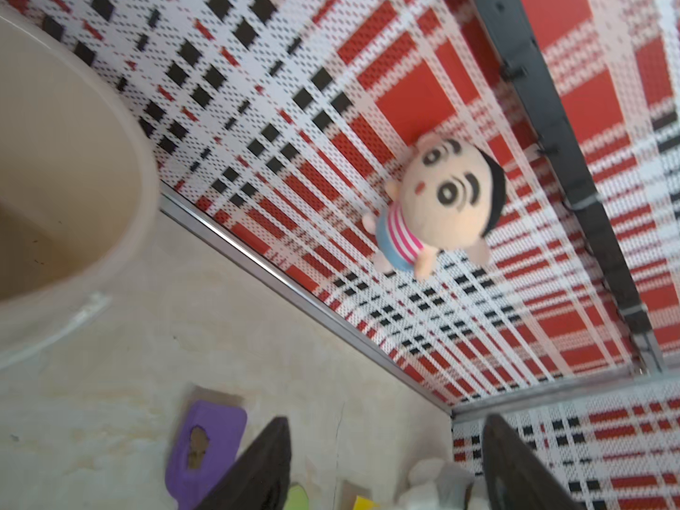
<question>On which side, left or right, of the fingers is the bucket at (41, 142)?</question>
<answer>Left.</answer>
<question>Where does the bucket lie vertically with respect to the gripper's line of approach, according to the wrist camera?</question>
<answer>Shift 4.9cm up to line up.</answer>
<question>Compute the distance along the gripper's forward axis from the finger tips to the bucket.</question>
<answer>I'd say 20.5cm.</answer>
